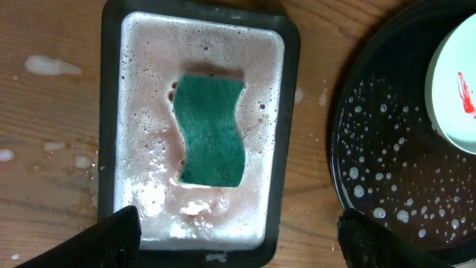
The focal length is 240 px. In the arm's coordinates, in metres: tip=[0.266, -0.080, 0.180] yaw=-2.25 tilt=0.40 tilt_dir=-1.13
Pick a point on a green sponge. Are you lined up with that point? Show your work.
Green sponge: at (205, 97)
Going straight down, the gripper lands at: (211, 151)
Offset right in the picture ≈ -0.006 m
Offset up in the picture ≈ 0.055 m
Picture right, in the arm's axes = (cos(yaw), sin(yaw)) = (cos(-2.25), sin(-2.25)) = (-0.628, -0.778)
Picture up, in the arm's axes = (-sin(yaw), cos(yaw)) = (0.778, -0.628)
Move = offset right · picture right + offset up · picture up = -0.006 · (-0.628, -0.778) + 0.055 · (0.778, -0.628) = (0.047, -0.030) m
Target = tip + move = (0.266, -0.080) + (0.047, -0.030) = (0.313, -0.110) m
Length of the move = √(0.047² + (-0.030)²) = 0.056 m
Lined up (within 0.02 m)? 0.056 ≥ 0.02, so no
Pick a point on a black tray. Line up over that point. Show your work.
Black tray: at (120, 10)
Going straight down, the gripper lands at: (211, 151)
Offset right in the picture ≈ -0.088 m
Offset up in the picture ≈ 0.137 m
Picture right, in the arm's axes = (cos(yaw), sin(yaw)) = (cos(-2.25), sin(-2.25)) = (-0.628, -0.778)
Picture up, in the arm's axes = (-sin(yaw), cos(yaw)) = (0.778, -0.628)
Move = offset right · picture right + offset up · picture up = -0.088 · (-0.628, -0.778) + 0.137 · (0.778, -0.628) = (0.162, -0.018) m
Target = tip + move = (0.266, -0.080) + (0.162, -0.018) = (0.428, -0.098) m
Length of the move = √(0.162² + (-0.018)²) = 0.163 m
Lined up already (within 0.02 m)? 0.163 ≥ 0.02, so no
